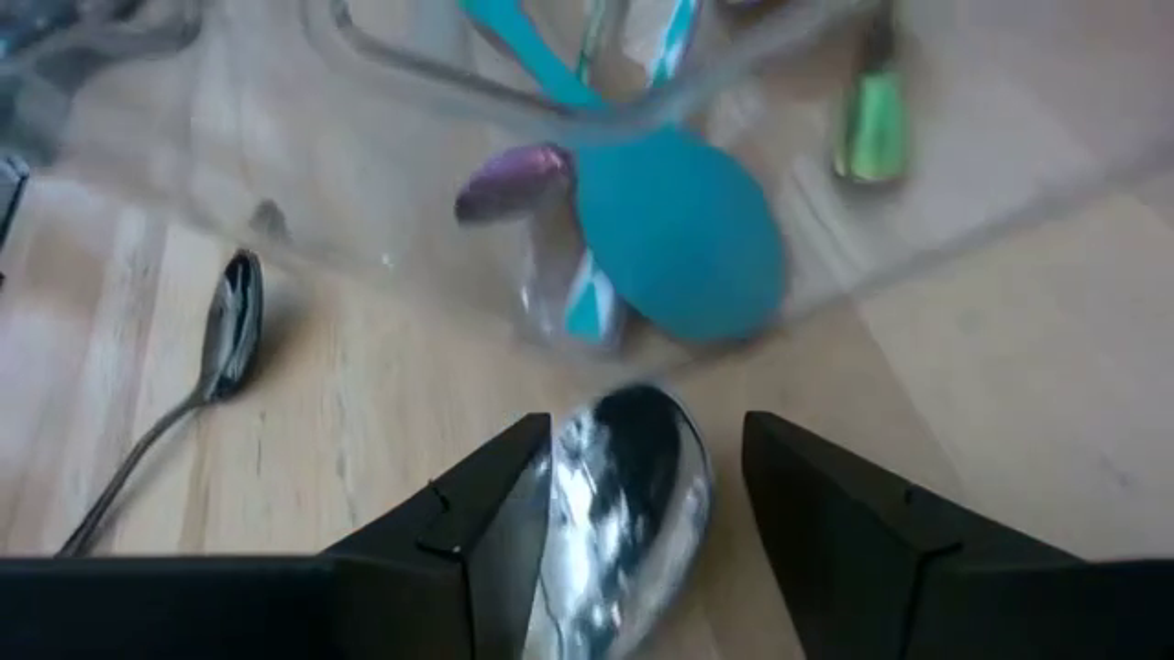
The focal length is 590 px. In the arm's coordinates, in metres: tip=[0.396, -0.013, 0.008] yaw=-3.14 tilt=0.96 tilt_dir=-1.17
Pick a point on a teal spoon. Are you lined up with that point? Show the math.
Teal spoon: at (683, 237)
Going straight down, the gripper lands at: (647, 431)
Offset right in the picture ≈ 0.011 m
Offset up in the picture ≈ 0.038 m
Picture right, in the arm's axes = (cos(yaw), sin(yaw)) = (cos(-3.14), sin(-3.14)) = (-1.000, -0.002)
Picture up, in the arm's axes = (-sin(yaw), cos(yaw)) = (0.002, -1.000)
Move = offset right · picture right + offset up · picture up = 0.011 · (-1.000, -0.002) + 0.038 · (0.002, -1.000) = (-0.011, -0.038) m
Target = tip + move = (0.396, -0.013) + (-0.011, -0.038) = (0.385, -0.051) m
Length of the move = √((-0.011)² + (-0.038)²) = 0.040 m
Lined up (within 0.02 m)? 0.040 ≥ 0.02, so no
